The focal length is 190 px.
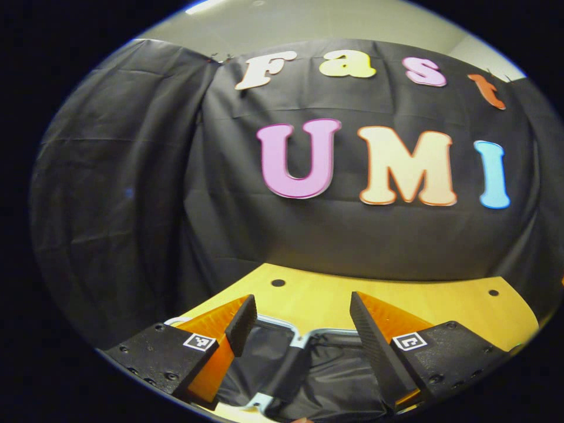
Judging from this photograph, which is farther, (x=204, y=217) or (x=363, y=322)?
(x=204, y=217)

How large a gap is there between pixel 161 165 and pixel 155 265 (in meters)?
0.507

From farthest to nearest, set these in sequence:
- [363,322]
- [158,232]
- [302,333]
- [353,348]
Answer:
[158,232] → [302,333] → [353,348] → [363,322]

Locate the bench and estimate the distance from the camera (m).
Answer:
(428, 302), 0.391 m

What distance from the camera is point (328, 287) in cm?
58.8

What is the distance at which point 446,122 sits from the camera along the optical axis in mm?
407

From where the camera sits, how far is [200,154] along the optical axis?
2.767 feet

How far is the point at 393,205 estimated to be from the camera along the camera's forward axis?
547mm

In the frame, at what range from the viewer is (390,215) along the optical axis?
1.826ft

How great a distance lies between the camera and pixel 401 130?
483mm

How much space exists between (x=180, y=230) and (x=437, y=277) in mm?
1176

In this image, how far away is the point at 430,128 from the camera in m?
0.435

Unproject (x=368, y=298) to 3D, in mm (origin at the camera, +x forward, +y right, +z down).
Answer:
(116, 62, 74)

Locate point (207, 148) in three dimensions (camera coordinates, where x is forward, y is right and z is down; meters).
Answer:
(0.829, -0.373, -0.349)

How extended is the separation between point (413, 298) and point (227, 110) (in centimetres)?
116.3

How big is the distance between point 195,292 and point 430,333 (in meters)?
1.063

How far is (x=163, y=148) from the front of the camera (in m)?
0.691

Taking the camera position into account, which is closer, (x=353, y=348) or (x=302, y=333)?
(x=353, y=348)

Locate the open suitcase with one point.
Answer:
(305, 364)
